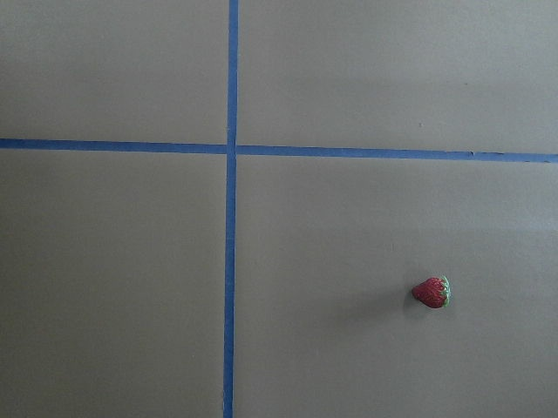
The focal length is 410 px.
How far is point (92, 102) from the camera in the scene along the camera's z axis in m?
0.417

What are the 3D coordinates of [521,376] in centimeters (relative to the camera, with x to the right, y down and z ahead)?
(26.6, 18.2, 44.3)

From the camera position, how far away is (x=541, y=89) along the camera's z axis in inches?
18.18

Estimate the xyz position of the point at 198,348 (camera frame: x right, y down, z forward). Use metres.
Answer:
(-0.083, 0.141, 0.415)

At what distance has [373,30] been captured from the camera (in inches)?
17.59

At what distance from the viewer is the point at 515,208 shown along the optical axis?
45.2cm

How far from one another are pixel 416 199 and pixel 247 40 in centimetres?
25.1

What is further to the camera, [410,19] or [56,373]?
[410,19]

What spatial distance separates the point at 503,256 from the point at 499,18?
0.889ft

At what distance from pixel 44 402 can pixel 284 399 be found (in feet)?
0.784

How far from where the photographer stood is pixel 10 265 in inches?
15.86

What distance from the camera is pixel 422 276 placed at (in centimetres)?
43.9

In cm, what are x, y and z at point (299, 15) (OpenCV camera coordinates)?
(2.2, -21.3, 44.0)

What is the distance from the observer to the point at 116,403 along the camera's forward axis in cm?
40.6

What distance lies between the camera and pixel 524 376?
444mm

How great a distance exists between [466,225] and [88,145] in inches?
16.16

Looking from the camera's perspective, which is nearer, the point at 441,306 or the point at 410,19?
the point at 441,306

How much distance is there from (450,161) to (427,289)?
0.473ft

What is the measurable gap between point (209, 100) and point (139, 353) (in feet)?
0.888

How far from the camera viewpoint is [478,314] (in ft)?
1.453
